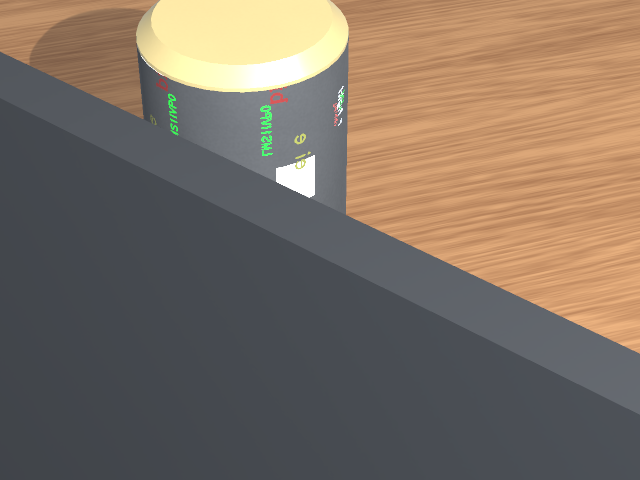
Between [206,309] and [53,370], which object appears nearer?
[206,309]

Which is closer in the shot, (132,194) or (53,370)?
(132,194)

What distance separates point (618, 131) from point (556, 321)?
1.146ft

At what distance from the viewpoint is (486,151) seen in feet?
1.736

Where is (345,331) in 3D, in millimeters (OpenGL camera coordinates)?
(4, -15, -221)

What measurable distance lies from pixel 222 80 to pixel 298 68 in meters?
0.018

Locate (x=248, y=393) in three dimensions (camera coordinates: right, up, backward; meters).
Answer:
(-0.013, -0.027, -0.249)

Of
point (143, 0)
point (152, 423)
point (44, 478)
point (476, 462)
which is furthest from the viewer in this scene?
point (143, 0)

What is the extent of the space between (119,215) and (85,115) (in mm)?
19

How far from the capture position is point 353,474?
0.241 m

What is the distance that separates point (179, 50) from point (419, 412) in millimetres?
142

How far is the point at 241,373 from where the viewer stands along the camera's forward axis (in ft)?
0.810

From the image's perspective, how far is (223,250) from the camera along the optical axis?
0.231 meters

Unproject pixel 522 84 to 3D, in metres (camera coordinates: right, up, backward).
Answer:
(0.082, 0.063, -0.565)

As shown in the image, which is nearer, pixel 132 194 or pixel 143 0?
pixel 132 194

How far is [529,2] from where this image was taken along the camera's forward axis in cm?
61.6

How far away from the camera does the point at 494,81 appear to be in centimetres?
56.7

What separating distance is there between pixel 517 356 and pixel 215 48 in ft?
0.515

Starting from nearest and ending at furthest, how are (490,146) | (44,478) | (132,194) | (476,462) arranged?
(476,462) → (132,194) → (44,478) → (490,146)

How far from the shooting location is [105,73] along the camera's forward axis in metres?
0.571

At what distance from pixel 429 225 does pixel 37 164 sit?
0.845ft

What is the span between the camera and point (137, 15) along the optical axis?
0.607m

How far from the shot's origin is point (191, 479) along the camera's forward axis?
0.913 ft
